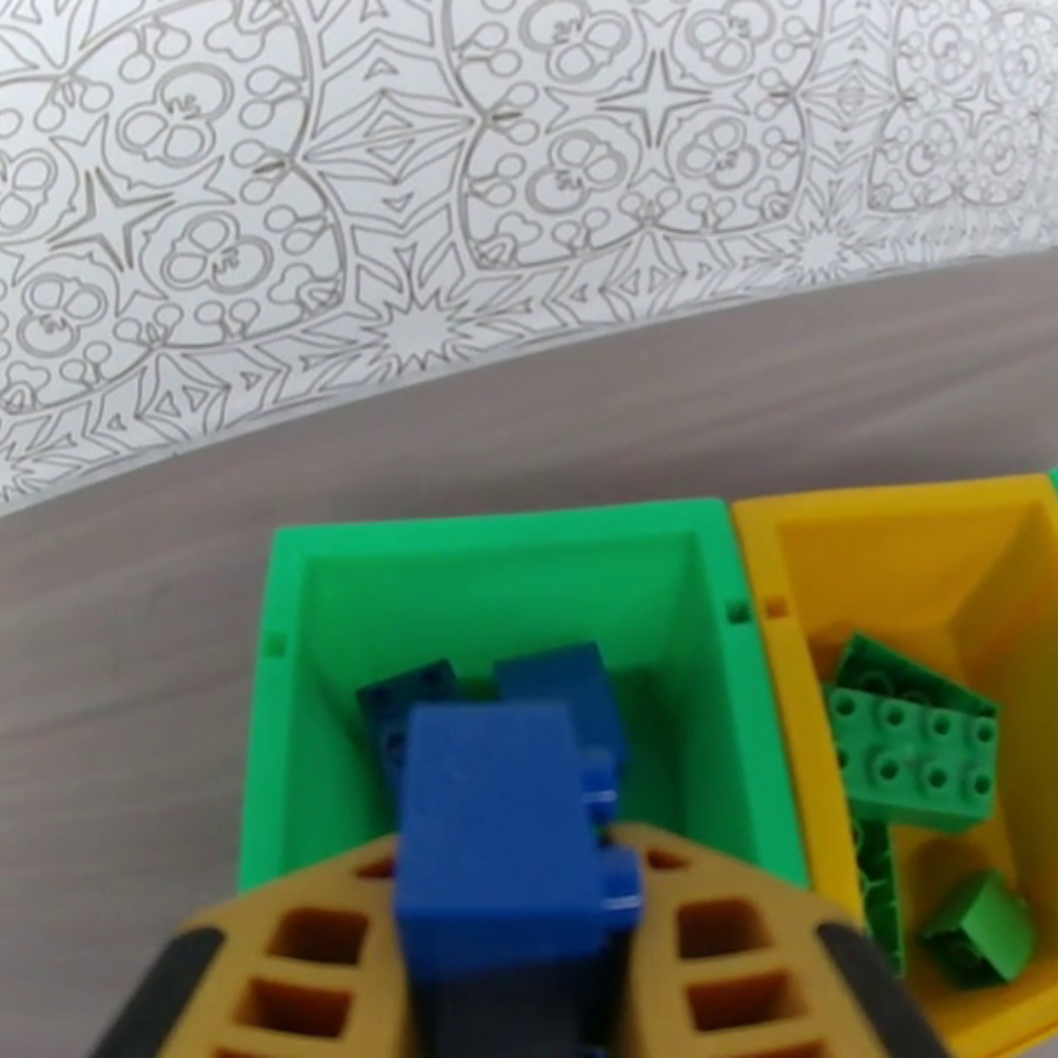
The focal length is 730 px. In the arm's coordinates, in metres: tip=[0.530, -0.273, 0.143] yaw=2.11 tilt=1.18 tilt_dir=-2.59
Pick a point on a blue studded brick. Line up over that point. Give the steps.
Blue studded brick: at (505, 808)
Going straight down, the gripper lands at: (518, 863)
Error right in the image ≈ -0.001 m
Error up in the image ≈ 0.000 m
Image right, in the arm's axes = (cos(yaw), sin(yaw)) = (cos(2.11), sin(2.11)) = (-0.513, 0.858)
Image up, in the arm's axes = (-sin(yaw), cos(yaw)) = (-0.858, -0.513)
Move = error right × image right + error up × image up = -0.001 × (-0.513, 0.858) + 0.000 × (-0.858, -0.513) = (0.001, -0.001) m
New position = tip + move = (0.530, -0.273) + (0.001, -0.001) = (0.531, -0.274) m
Distance to move = √(0.001² + (-0.001)²) = 0.001 m
Lined up before the move (within 0.02 m)? 0.001 < 0.02, so yes
